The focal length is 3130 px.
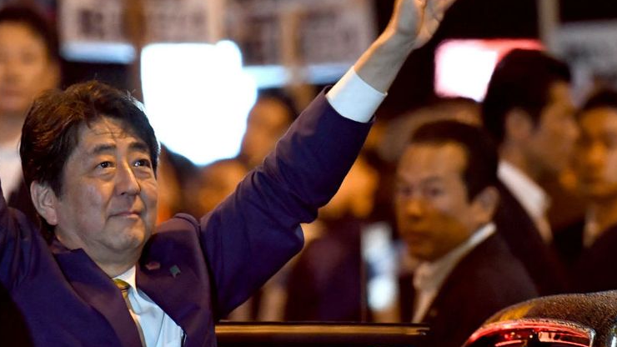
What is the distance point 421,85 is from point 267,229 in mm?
36233

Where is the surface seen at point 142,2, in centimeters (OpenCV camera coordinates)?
(-125, -129, 2370)

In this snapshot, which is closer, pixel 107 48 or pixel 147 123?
pixel 147 123

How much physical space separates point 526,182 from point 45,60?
3944mm

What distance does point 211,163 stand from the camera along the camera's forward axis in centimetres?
2073

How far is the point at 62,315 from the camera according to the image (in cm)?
702

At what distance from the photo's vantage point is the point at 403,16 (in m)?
7.39

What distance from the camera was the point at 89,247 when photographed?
24.0 feet

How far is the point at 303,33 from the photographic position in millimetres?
27302

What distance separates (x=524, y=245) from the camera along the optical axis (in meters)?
13.9

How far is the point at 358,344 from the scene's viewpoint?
804 cm

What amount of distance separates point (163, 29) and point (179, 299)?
1655 centimetres

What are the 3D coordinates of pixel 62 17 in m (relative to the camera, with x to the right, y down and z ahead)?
(-1.87, -1.19, 23.81)

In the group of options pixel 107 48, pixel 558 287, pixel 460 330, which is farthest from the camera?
pixel 107 48

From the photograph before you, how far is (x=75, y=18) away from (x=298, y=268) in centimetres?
675

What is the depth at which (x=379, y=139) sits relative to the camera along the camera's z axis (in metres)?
26.5

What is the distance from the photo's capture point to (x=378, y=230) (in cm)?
1948

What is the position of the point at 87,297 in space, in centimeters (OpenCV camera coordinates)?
(-50, 28, 711)

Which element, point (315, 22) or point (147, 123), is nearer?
point (147, 123)

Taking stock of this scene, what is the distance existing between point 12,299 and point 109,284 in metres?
0.26

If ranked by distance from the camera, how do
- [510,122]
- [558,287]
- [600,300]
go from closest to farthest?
[600,300] → [558,287] → [510,122]

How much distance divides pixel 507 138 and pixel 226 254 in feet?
32.1

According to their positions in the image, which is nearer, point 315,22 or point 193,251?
point 193,251
